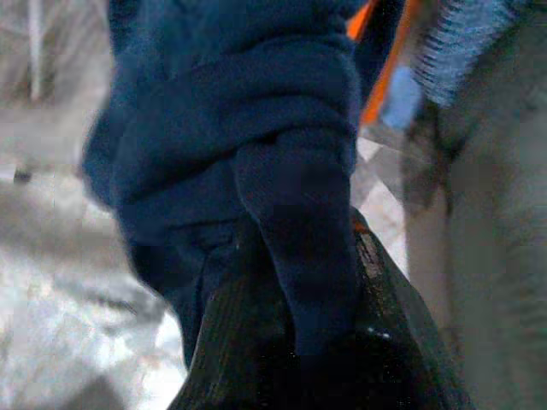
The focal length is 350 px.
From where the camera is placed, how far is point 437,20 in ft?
2.061

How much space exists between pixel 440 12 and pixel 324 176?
70.6 cm

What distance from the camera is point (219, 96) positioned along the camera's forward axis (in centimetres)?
7.5

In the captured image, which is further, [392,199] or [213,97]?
[392,199]

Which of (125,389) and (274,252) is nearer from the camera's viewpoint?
(274,252)

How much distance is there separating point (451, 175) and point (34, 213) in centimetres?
107.9

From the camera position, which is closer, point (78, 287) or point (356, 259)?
point (356, 259)

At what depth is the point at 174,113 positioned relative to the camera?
0.274 feet

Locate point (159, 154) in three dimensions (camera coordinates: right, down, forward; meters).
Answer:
(-0.030, -0.012, 0.090)

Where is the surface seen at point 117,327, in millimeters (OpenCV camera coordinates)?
(-336, 266, 725)

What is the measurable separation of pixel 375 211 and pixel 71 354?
0.786m

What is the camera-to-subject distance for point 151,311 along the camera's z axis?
0.749 meters

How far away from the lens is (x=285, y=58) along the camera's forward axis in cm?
7.0

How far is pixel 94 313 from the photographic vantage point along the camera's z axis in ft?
2.408

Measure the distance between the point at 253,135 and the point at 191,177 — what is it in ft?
0.092

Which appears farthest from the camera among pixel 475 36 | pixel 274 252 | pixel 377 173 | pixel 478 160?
pixel 377 173

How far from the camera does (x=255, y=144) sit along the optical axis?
2.75 inches

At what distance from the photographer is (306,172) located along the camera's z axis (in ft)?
0.203

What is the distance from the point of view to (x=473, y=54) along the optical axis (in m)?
0.675

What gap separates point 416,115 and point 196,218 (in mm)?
1254

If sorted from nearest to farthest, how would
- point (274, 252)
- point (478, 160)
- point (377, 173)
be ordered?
point (274, 252) → point (478, 160) → point (377, 173)

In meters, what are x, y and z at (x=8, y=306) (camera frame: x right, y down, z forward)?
(-0.565, 0.220, 0.723)
